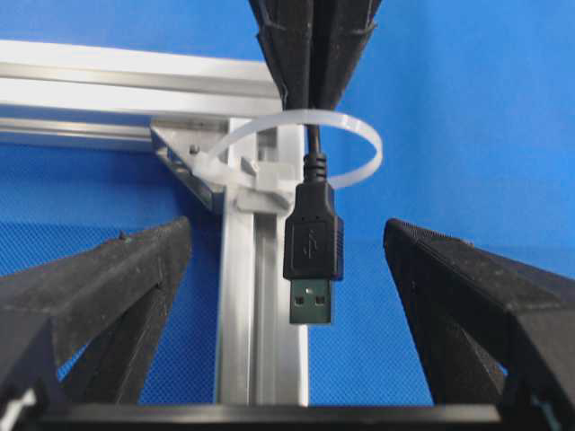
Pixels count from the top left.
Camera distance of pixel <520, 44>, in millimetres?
approximately 299 mm
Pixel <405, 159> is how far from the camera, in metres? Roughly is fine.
approximately 0.26 m
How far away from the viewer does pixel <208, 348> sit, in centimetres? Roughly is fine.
approximately 21 cm
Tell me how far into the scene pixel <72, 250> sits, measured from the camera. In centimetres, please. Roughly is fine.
approximately 22 cm
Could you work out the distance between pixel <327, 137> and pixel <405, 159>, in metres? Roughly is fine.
approximately 0.04 m
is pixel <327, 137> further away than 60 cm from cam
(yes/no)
no
